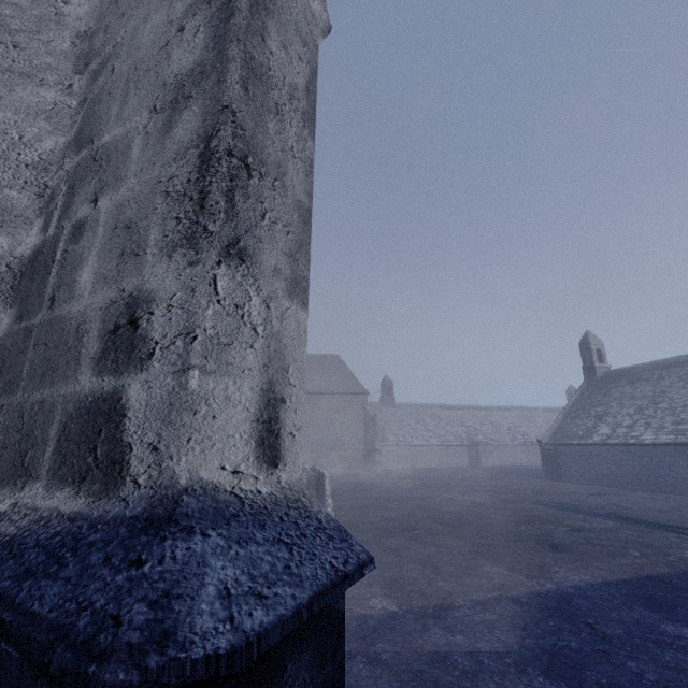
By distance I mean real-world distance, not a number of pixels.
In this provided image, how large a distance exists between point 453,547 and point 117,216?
37.1ft

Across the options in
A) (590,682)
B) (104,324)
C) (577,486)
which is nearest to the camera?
(104,324)

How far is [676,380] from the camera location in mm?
23984

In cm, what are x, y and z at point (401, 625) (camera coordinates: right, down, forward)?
(94, 458, 561)

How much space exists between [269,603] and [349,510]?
16.5 metres

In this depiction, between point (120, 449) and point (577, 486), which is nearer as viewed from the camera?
point (120, 449)

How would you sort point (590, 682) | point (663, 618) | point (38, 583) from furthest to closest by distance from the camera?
point (663, 618)
point (590, 682)
point (38, 583)

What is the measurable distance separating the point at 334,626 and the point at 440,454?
4843 cm

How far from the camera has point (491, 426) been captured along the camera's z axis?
52.0 m

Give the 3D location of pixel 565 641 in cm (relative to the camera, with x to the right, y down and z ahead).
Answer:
(331, 443, 512)

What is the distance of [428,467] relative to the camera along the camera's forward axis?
147 feet

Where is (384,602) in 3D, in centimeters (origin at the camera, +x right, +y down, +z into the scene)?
(75, 482, 641)

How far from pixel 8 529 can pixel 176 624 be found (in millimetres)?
783

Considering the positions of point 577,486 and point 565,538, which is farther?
point 577,486

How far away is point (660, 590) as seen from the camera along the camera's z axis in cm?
687

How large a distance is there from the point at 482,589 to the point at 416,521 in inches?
253

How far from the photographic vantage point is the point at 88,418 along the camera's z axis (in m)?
1.07

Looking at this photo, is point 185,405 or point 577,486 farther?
point 577,486

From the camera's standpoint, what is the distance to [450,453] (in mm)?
46094

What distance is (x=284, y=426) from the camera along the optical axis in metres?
1.15

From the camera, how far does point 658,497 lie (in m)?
18.9

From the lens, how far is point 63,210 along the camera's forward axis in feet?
5.32

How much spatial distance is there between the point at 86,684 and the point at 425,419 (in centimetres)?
5226
